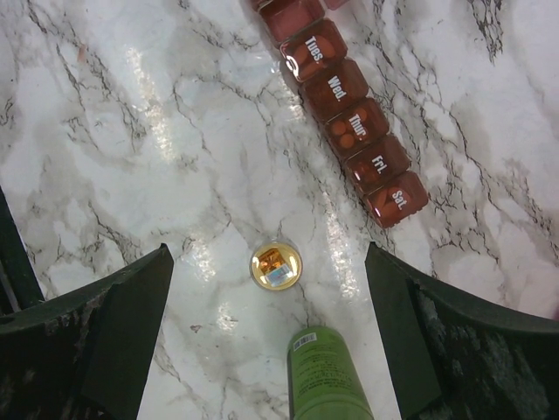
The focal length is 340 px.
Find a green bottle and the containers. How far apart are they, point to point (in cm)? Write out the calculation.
Green bottle: at (327, 376), depth ≈ 20.8 cm
Containers: at (349, 122), depth ≈ 22.9 cm
Offset across the image ≈ 16.1 cm
Depth offset = 22.9 - 20.8 = 2.1 cm
Total distance = √(offset across the image² + depth offset²) = √(16.1² + 2.1²) = 16.2 cm
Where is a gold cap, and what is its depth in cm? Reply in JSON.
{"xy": [276, 266], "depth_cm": 25.1}
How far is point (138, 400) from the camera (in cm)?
11.4
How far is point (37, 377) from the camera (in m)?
0.07
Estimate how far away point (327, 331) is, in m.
0.27
